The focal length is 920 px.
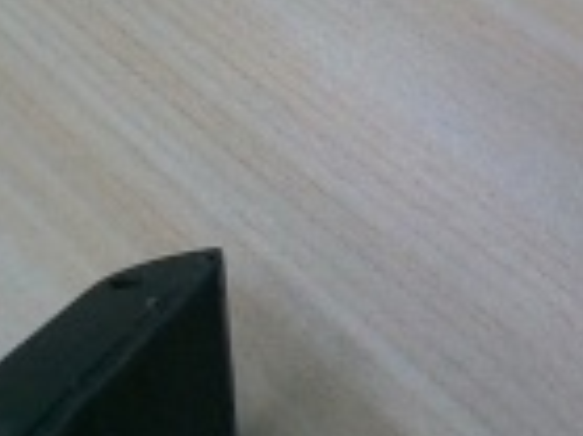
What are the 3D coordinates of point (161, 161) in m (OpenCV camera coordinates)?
(-0.016, -0.007, 0.128)

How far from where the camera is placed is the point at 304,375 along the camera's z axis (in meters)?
0.110

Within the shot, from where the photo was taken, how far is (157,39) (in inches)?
5.46

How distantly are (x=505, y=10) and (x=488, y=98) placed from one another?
0.016m

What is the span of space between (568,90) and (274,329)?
1.98 inches

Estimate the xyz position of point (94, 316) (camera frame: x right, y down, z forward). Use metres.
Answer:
(-0.014, 0.008, 0.076)

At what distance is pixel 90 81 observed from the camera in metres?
0.137

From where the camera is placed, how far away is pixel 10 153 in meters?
0.134

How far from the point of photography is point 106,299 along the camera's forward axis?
7.9 centimetres

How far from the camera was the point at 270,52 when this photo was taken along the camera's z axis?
134 mm

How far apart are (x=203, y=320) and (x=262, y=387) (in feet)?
0.097

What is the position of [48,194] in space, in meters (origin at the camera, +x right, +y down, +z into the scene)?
(-0.030, -0.003, 0.129)

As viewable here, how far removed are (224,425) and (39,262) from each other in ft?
0.123

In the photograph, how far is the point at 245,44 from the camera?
135 mm

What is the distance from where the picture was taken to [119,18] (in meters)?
0.142

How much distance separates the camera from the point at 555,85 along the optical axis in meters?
0.121

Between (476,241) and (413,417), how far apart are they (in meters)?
0.023
